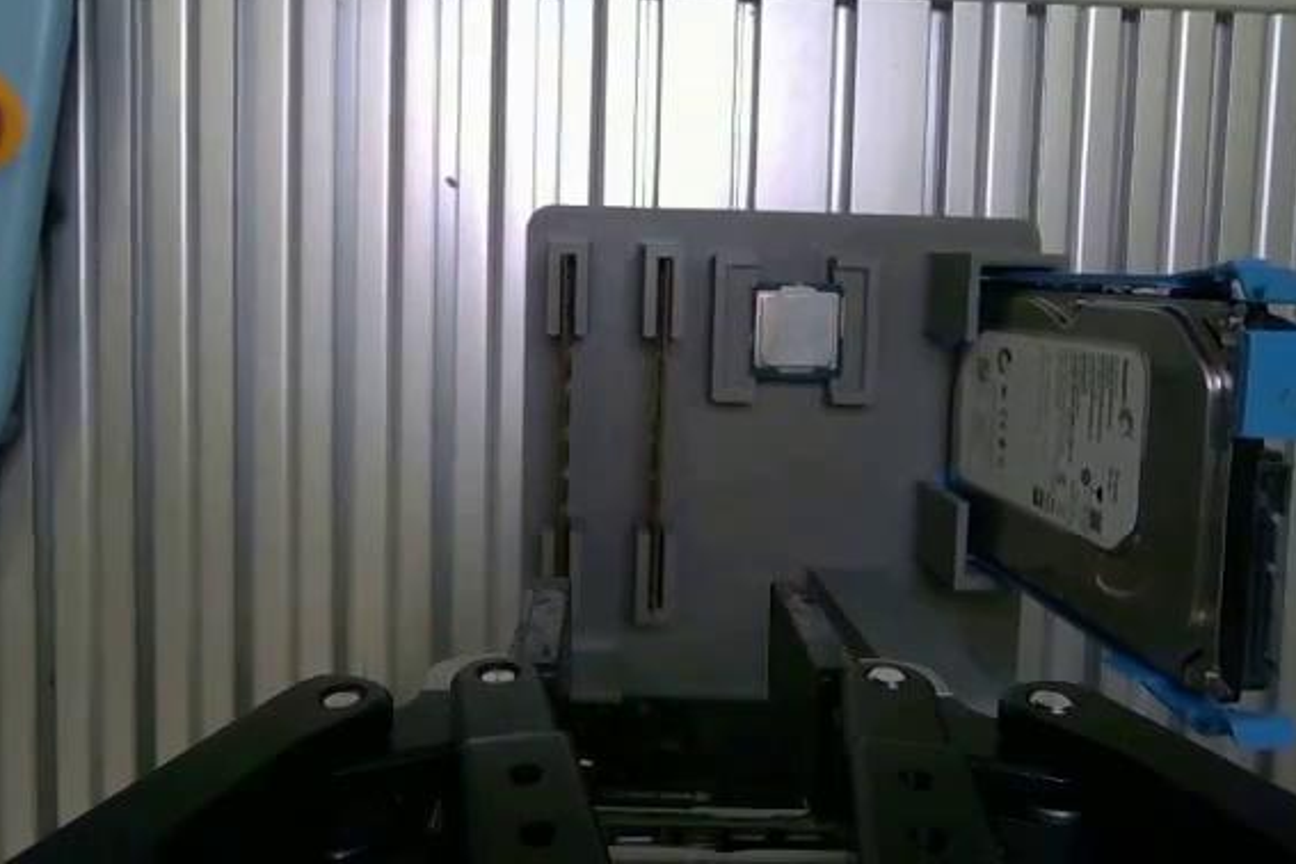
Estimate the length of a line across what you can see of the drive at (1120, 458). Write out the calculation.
Physical size ≈ 10.2 cm
Endpoints: (1101, 637), (1139, 287)
Size in pixels = √((1139 - 1101)² + (637 - 287)²) = 352 px
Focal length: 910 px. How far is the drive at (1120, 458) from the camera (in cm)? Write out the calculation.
Depth = focal length × physical size / size in pixels = 910 × 10.2 / 352 = 26.4 cm
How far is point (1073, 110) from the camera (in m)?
0.368
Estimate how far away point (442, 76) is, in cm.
35.6
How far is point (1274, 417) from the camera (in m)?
0.214
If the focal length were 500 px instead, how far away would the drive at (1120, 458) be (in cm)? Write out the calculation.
Depth = focal length × physical size / size in pixels = 500 × 10.2 / 352 = 14.5 cm
